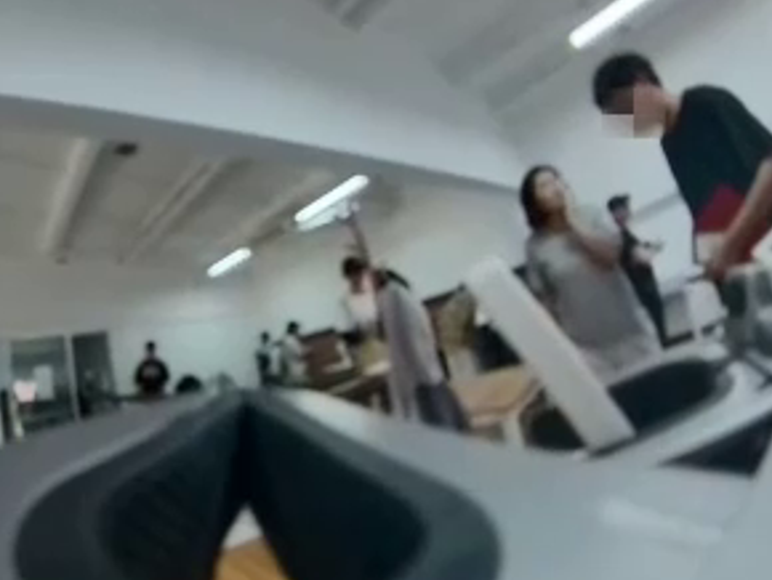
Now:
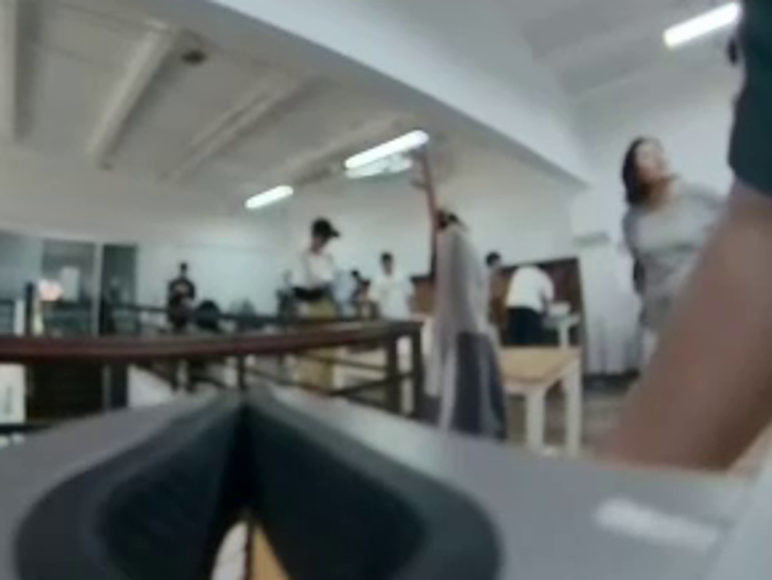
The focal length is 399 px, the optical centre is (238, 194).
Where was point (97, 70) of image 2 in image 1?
[37, 168]
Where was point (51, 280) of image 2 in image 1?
[25, 381]
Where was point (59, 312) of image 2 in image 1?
[38, 413]
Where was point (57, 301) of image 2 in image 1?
[34, 402]
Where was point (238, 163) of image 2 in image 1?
[192, 235]
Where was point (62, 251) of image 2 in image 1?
[31, 350]
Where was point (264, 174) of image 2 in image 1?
[220, 240]
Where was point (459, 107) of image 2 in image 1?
[383, 156]
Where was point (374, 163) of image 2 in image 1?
[322, 213]
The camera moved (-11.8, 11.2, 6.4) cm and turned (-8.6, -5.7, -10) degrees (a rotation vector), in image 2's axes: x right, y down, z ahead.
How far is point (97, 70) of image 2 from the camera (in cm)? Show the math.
Match in image 1: (37, 168)
Lens distortion: too large to triangulate
Depth by eye ≈ 443.4 cm
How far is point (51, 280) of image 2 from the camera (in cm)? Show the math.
Match in image 1: (25, 381)
Lens distortion: too large to triangulate
Depth by eye ≈ 617.2 cm
